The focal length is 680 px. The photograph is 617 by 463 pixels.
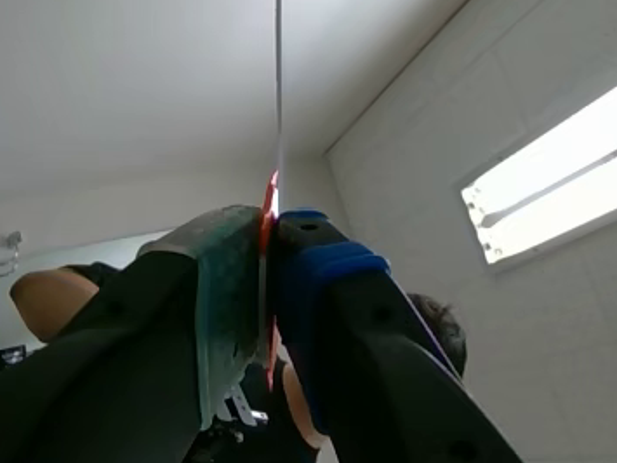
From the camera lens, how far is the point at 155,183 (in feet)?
8.77

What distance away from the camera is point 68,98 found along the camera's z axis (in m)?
1.90

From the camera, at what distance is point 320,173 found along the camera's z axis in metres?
2.92

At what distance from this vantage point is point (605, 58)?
5.594 ft

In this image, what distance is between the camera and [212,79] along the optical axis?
202.5 cm

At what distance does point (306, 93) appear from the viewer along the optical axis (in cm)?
230.1

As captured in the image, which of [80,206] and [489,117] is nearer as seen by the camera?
[489,117]

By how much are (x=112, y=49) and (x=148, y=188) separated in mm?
983

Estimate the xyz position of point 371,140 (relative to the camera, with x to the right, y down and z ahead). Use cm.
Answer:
(24.4, -35.6, 263.6)

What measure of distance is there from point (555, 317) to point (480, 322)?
0.34 m

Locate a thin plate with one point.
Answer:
(278, 60)

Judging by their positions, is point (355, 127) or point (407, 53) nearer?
point (407, 53)

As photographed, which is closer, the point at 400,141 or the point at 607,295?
the point at 607,295

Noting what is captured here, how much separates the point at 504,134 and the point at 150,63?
41.73 inches

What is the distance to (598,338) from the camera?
6.420 ft

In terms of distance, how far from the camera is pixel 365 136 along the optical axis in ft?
8.70

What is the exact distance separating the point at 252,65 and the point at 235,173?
2.776 ft

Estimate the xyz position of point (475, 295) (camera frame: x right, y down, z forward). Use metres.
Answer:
(0.582, 0.220, 2.361)
